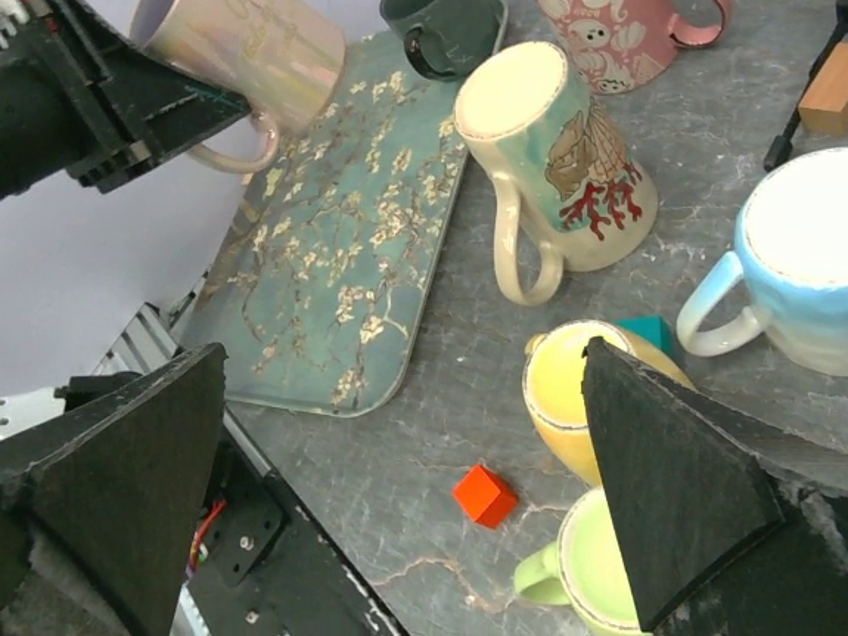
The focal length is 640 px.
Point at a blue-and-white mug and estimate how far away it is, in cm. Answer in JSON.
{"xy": [842, 260], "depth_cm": 26.7}
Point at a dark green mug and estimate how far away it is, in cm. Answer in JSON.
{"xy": [444, 9], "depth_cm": 56.6}
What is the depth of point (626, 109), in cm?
49.3
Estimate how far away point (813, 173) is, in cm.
29.3
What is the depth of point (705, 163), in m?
0.431
